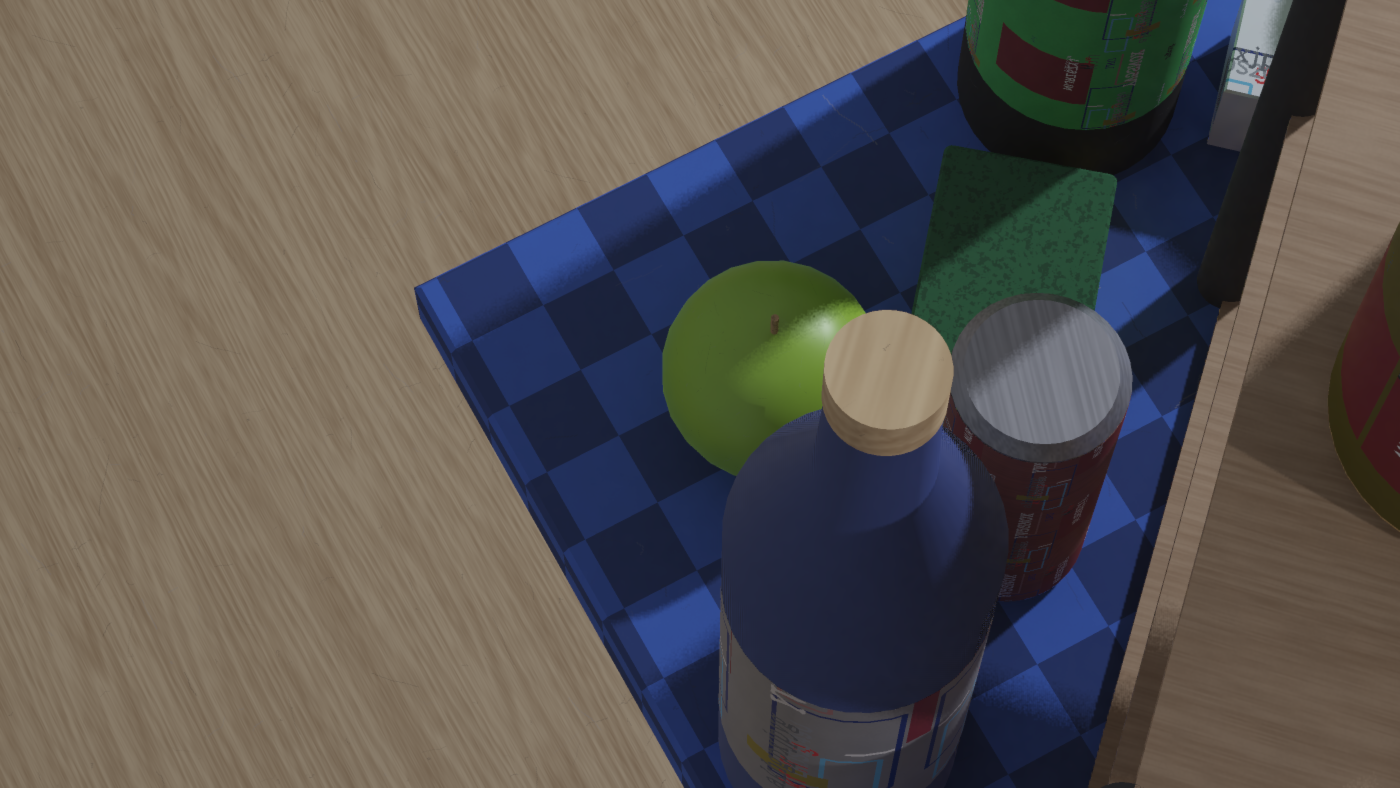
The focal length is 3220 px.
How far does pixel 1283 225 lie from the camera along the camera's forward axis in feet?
3.072

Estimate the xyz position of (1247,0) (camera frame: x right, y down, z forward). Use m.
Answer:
(0.183, -0.132, 1.079)

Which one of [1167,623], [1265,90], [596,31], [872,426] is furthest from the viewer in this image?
[596,31]

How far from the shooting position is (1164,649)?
0.888 meters

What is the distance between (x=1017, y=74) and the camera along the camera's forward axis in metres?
1.043

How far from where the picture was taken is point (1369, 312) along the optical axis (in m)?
0.717

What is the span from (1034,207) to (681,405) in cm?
13.8

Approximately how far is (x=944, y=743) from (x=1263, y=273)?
165mm

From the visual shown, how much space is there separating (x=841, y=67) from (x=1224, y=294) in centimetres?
99.9

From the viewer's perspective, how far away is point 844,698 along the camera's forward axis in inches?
33.89

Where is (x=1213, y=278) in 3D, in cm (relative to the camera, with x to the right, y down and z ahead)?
(17.0, -3.8, 106.6)

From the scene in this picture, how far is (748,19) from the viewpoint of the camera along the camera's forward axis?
2064mm

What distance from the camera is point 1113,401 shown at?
36.36 inches

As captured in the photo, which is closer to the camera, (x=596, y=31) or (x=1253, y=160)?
(x=1253, y=160)

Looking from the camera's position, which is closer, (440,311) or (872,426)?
(872,426)

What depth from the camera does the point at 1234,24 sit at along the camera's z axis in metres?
1.110

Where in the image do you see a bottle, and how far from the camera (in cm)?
[858,576], 81.3 cm

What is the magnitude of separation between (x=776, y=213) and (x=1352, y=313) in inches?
13.57
